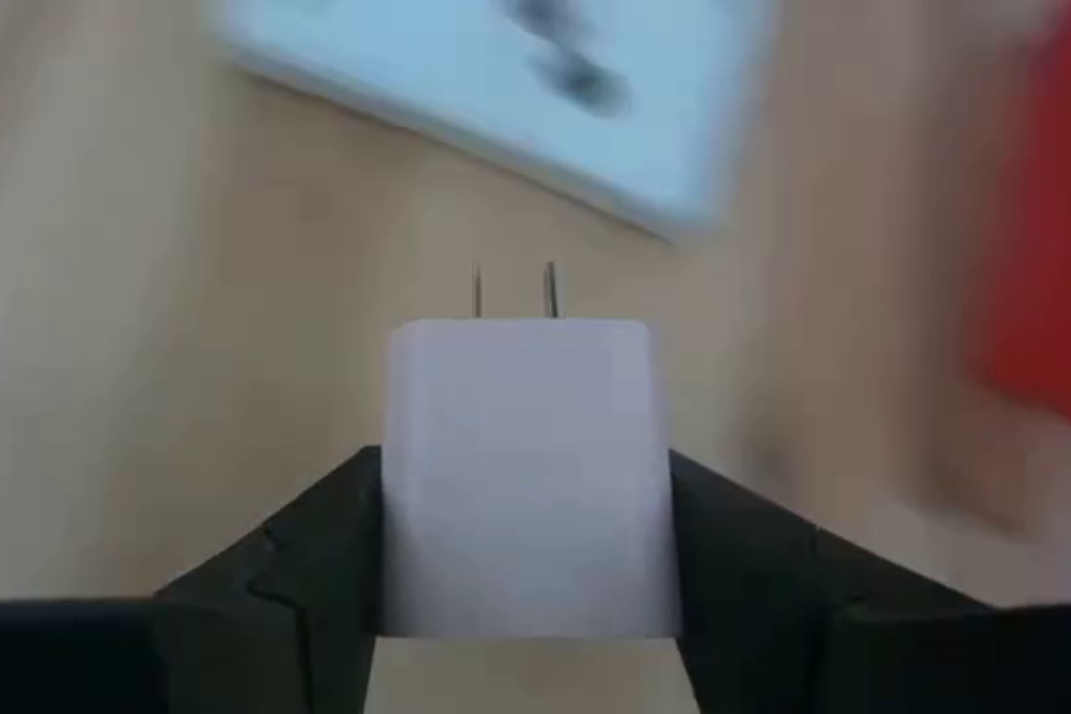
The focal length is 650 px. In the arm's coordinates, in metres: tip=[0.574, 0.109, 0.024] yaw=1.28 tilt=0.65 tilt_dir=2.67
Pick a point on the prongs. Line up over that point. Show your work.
Prongs: at (552, 292)
Going straight down, the gripper lands at: (518, 470)
Offset right in the image ≈ 0.017 m
Offset up in the image ≈ 0.046 m
Image right, in the arm's axes = (cos(yaw), sin(yaw)) = (cos(1.28), sin(1.28)) = (0.287, 0.958)
Image up, in the arm's axes = (-sin(yaw), cos(yaw)) = (-0.958, 0.287)
Move = offset right × image right + offset up × image up = 0.017 × (0.287, 0.958) + 0.046 × (-0.958, 0.287) = (-0.039, 0.029) m
Target = tip + move = (0.574, 0.109) + (-0.039, 0.029) = (0.535, 0.138) m
Distance to move = √((-0.039)² + 0.029²) = 0.049 m
Lined up before the move (within 0.02 m)? 0.049 ≥ 0.02, so no
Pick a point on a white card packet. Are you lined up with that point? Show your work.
White card packet: at (494, 90)
Going straight down, the gripper lands at: (518, 470)
Offset right in the image ≈ 0.001 m
Offset up in the image ≈ 0.089 m
Image right, in the arm's axes = (cos(yaw), sin(yaw)) = (cos(1.28), sin(1.28)) = (0.287, 0.958)
Image up, in the arm's axes = (-sin(yaw), cos(yaw)) = (-0.958, 0.287)
Move = offset right × image right + offset up × image up = 0.001 × (0.287, 0.958) + 0.089 × (-0.958, 0.287) = (-0.085, 0.027) m
Target = tip + move = (0.574, 0.109) + (-0.085, 0.027) = (0.489, 0.136) m
Distance to move = √((-0.085)² + 0.027²) = 0.089 m
Lined up (within 0.02 m)? 0.089 ≥ 0.02, so no
